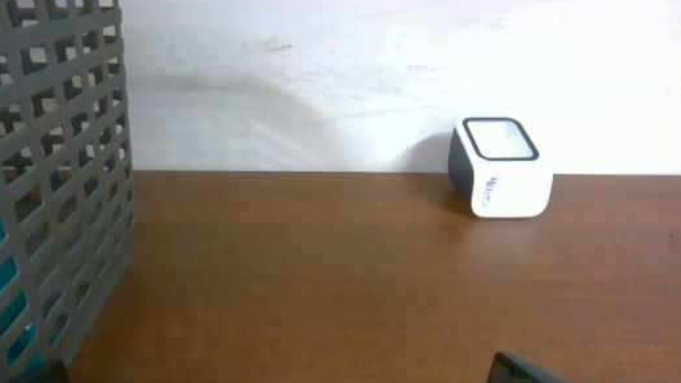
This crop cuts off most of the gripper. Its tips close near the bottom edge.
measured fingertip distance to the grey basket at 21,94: 19.8 centimetres
